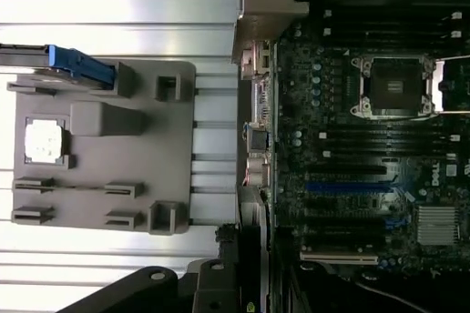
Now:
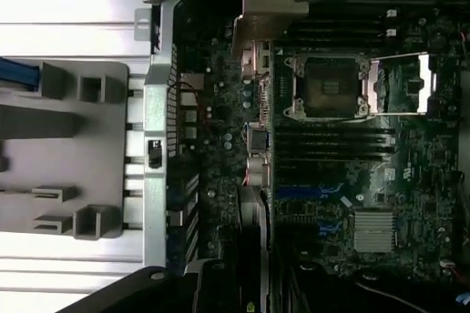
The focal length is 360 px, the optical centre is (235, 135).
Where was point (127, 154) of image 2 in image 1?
[193, 151]
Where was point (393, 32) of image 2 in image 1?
[458, 33]
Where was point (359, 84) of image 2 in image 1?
[423, 83]
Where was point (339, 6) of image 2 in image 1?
[403, 9]
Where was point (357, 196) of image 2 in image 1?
[420, 192]
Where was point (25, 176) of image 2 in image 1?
[93, 173]
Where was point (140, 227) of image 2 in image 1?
[208, 223]
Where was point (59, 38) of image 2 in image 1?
[127, 38]
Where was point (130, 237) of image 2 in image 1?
[197, 233]
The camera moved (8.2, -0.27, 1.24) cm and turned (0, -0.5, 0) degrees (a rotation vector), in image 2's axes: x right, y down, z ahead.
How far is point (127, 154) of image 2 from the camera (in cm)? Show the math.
Same point in image 1: (193, 151)
Lens distortion: small
With the camera's turn undone = (193, 151) rotated by (0, 0.5, 0) degrees = (196, 151)
Disparity in x = 196 − 127 = 69 px
Pixels from centre = 196 − 235 = -39 px
Depth = (focal length × move right − pixels from centre × move ahead) / disparity = (360 × 8.2 − (-39) × 1.24) / 69 = (2952 − (-48.36)) / 69 = 3000.36 / 69 = 43.5 cm
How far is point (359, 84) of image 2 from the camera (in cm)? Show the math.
Same point in image 1: (423, 83)
Lens distortion: small
With the camera's turn undone = (423, 83) rotated by (0, 0.5, 0) degrees = (427, 83)
Disparity in x = 427 − 359 = 68 px
Pixels from centre = 427 − 235 = 192 px
Depth = (focal length × move right − pixels from centre × move ahead) / disparity = (360 × 8.2 − 192 × 1.24) / 68 = (2952 − 238.08) / 68 = 2713.92 / 68 = 39.9 cm
